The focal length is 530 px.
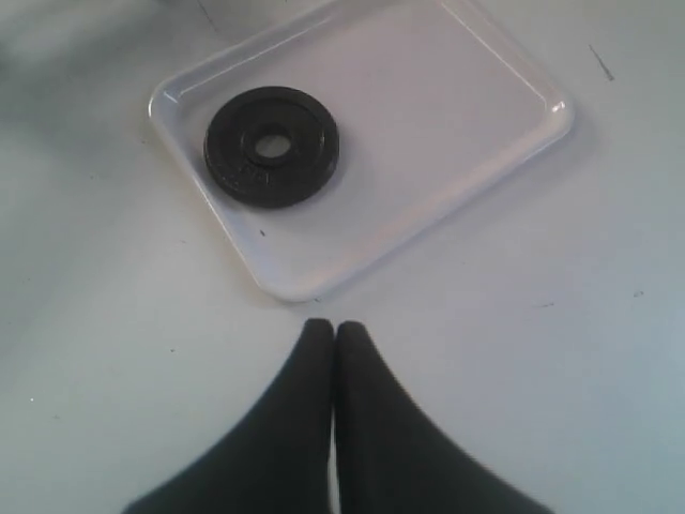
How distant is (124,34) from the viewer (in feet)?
1.373

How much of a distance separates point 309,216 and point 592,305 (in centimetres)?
18.4

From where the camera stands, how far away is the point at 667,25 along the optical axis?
421 mm

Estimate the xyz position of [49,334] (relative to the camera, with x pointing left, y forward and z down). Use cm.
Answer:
(17.5, 32.0, 6.0)

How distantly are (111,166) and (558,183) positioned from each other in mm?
307

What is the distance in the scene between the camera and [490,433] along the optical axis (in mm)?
293

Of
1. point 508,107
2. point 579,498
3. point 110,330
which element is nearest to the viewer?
point 579,498

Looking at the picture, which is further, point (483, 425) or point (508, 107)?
point (508, 107)

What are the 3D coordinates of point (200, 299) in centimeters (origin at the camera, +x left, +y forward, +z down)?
(8.7, 32.8, 4.0)

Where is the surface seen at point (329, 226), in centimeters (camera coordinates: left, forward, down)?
(0.8, 34.7, -0.6)

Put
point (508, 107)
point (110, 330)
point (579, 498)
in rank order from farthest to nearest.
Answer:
point (508, 107), point (110, 330), point (579, 498)

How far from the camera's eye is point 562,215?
0.350m

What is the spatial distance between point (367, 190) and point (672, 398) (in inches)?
8.53

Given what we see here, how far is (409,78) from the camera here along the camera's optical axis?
398 mm

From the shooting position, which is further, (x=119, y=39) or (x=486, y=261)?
(x=119, y=39)

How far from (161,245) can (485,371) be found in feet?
0.709

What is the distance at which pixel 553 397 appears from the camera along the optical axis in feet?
0.988

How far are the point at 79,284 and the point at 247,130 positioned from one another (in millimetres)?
146

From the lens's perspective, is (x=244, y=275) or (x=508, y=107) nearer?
(x=244, y=275)

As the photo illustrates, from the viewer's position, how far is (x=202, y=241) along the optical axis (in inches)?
13.56

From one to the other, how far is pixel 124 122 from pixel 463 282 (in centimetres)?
26.3

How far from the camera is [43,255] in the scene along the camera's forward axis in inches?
13.45

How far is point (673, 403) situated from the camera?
0.299m
